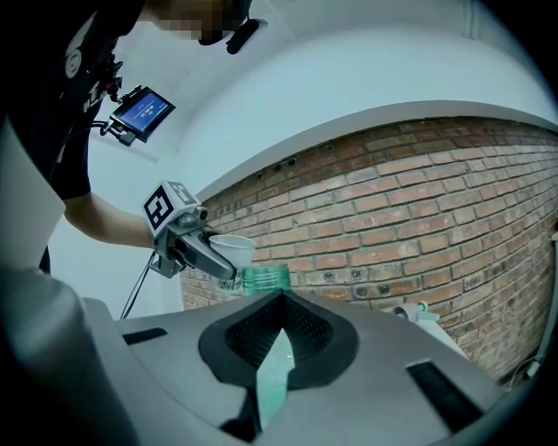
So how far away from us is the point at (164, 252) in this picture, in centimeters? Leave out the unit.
15.6

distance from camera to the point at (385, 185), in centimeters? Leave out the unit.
39.0

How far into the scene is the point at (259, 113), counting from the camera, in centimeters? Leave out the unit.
57.7

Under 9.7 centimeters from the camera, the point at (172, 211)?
No

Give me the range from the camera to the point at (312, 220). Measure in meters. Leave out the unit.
0.504

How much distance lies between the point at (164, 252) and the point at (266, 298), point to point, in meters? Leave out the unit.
0.177

